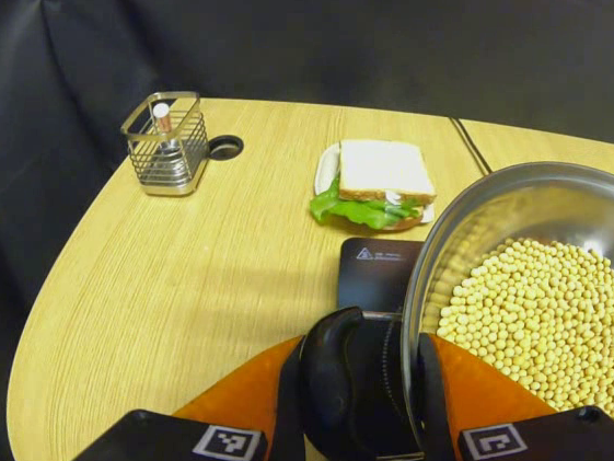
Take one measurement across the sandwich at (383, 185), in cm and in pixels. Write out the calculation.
Real size ≈ 14.3 cm
Edges: (315, 179), (433, 190)
Apparent size = √((433 - 315)² + (190 - 179)²) = 119 px
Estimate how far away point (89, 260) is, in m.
0.283
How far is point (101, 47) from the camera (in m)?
0.513
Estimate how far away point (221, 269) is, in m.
0.310
